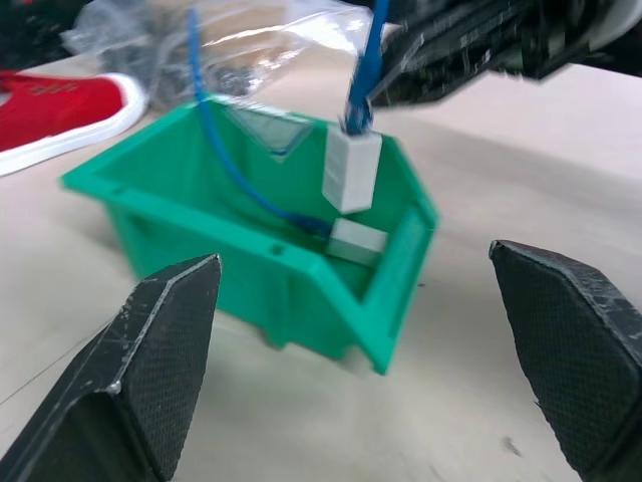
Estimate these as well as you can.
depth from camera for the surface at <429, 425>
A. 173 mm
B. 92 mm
A.
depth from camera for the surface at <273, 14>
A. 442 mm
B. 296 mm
A.
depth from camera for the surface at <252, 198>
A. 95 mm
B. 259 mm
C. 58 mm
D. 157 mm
B.
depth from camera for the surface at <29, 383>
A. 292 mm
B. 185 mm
B.
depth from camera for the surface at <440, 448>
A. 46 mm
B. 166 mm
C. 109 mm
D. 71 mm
B.
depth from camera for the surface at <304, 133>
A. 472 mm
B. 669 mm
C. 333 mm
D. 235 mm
D.
